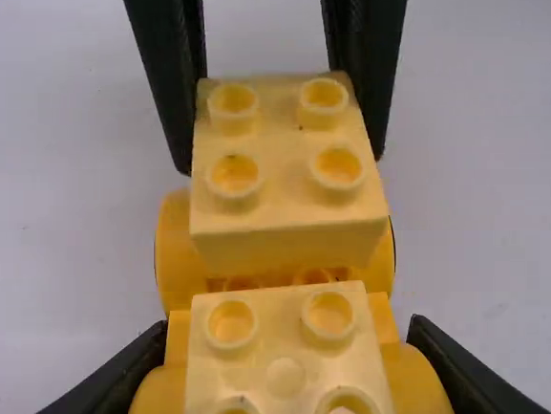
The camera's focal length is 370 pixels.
From where this photo was taken, how far away is the surface at (119, 48) (cm)? A rough figure will do.
=> Roughly 22 centimetres.
Compare the depth of the surface at (87, 40) and the surface at (516, 90); which is closer to the camera?
=> The surface at (516, 90).
What's the depth of the surface at (477, 36) in this frame (cm)? A rough figure will do.
=> Roughly 21 centimetres.
